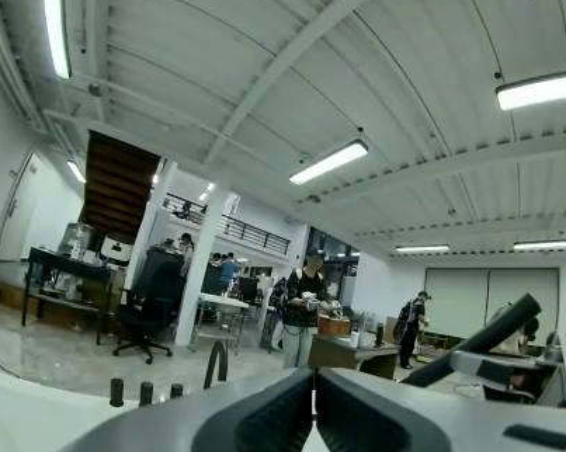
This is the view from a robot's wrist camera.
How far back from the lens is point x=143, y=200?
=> Roughly 395.5 cm.
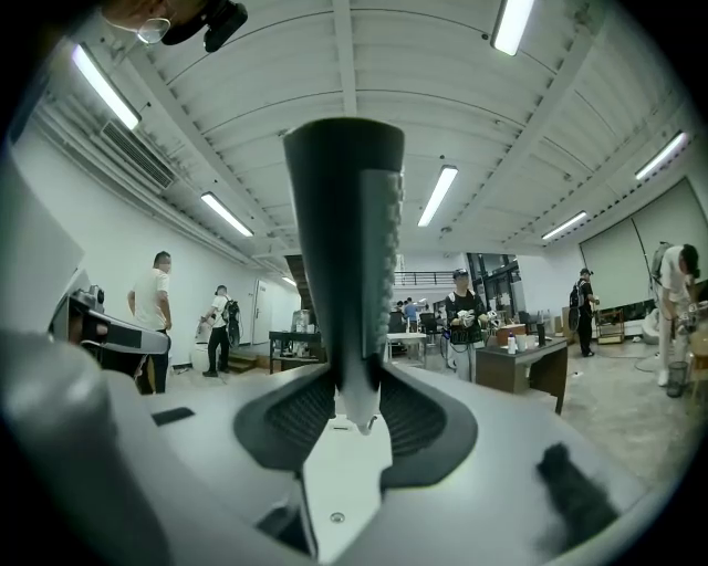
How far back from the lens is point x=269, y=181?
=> Roughly 203.4 cm.
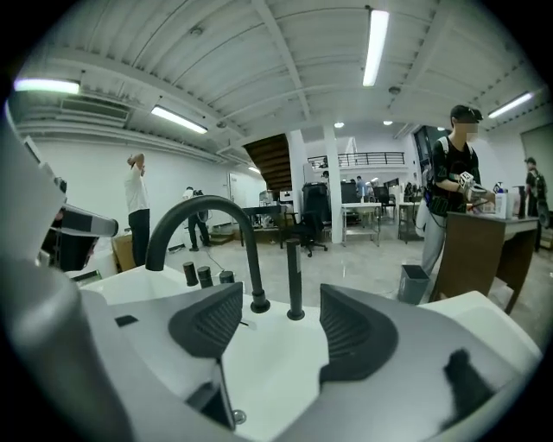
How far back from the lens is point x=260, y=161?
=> Roughly 419.8 cm.
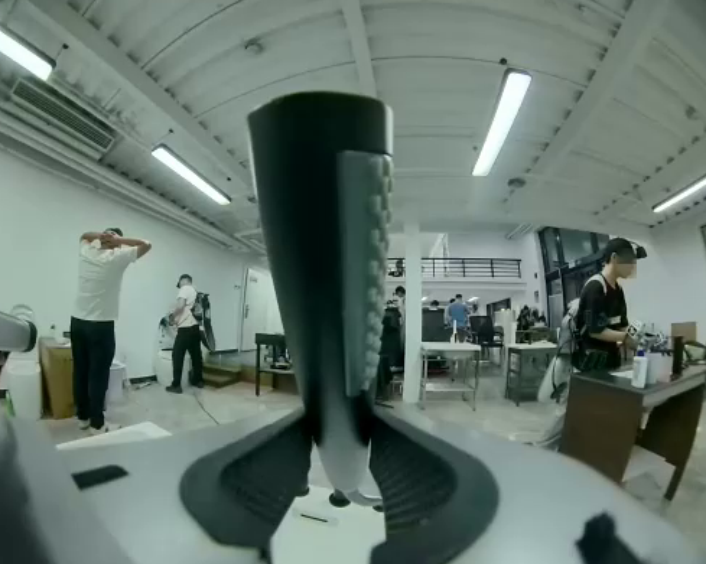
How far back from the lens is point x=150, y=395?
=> Roughly 192.3 cm.
